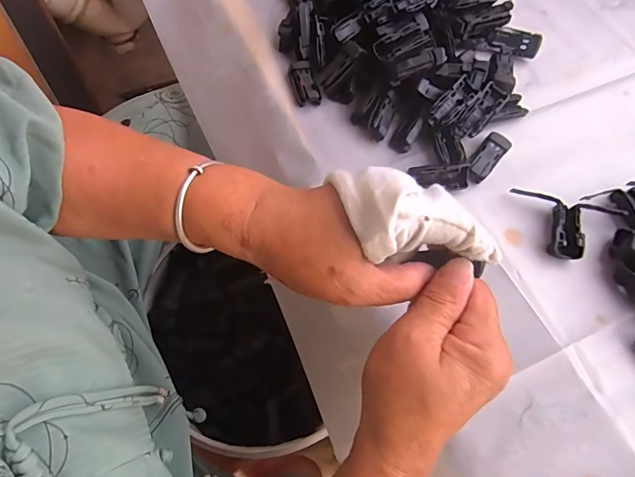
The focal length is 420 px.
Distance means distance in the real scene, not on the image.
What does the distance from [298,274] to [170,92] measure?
0.310m

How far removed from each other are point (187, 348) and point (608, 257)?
1.327 feet

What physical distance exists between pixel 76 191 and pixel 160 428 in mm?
183

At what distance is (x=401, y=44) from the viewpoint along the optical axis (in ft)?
1.156

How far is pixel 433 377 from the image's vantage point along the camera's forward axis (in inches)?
8.35

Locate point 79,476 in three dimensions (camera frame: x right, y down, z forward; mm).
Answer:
(-112, 111, 190)

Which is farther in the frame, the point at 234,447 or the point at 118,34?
the point at 118,34

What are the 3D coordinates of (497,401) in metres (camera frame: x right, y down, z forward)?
(0.117, 0.107, 0.289)

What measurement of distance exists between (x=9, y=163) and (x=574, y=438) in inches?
14.85

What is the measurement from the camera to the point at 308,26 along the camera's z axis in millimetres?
377

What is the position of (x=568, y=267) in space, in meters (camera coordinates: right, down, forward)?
(0.188, 0.022, 0.337)

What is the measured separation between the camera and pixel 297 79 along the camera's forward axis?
0.377 metres

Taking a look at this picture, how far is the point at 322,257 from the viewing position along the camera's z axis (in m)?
0.217

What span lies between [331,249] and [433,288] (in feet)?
0.210

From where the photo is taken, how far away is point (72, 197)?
250mm

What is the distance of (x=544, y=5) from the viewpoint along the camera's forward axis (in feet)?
1.486

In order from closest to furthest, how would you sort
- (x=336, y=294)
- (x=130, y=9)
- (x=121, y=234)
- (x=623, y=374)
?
(x=336, y=294) < (x=121, y=234) < (x=623, y=374) < (x=130, y=9)

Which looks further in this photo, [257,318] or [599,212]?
[257,318]

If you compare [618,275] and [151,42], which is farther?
[151,42]

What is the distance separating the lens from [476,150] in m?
0.366

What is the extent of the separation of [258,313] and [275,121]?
0.704ft

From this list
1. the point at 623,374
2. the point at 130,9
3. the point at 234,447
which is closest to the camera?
the point at 623,374

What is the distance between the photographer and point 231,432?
454 millimetres
